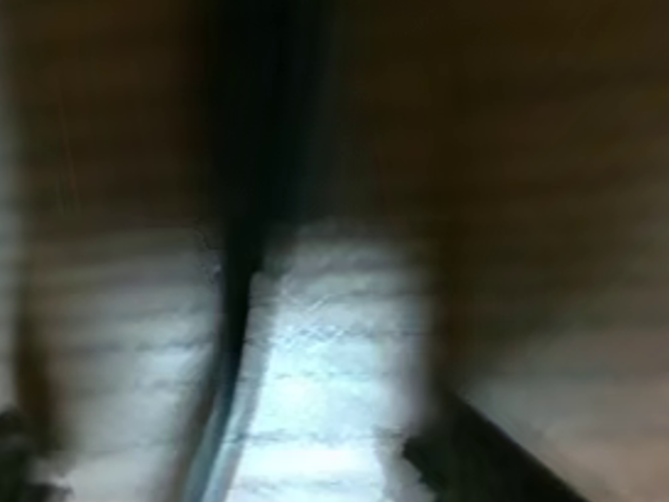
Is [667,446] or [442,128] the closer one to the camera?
[442,128]

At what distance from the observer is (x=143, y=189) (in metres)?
0.087

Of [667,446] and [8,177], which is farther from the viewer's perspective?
[667,446]

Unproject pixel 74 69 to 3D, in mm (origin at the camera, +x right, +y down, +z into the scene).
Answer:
(-27, -19, 79)

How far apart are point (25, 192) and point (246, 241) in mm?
26

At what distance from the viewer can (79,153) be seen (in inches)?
3.30

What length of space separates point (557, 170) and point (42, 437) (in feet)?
0.239

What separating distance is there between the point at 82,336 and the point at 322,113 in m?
0.041

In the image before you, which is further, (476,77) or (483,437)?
(483,437)

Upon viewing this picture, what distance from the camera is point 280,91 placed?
3.23 inches

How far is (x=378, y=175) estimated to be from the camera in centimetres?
8.8

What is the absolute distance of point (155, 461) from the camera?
10.8 cm

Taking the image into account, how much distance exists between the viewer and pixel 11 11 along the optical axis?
75 millimetres

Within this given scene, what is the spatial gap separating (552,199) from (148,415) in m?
0.056

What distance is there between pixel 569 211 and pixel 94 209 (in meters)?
0.053

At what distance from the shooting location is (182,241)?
3.56 inches

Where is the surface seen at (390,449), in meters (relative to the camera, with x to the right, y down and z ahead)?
(0.007, 0.026, 0.109)

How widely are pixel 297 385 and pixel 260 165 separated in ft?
0.101

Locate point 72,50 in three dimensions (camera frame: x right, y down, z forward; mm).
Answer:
(-27, -21, 78)

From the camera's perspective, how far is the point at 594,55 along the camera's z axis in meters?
0.083

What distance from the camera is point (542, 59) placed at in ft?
0.271
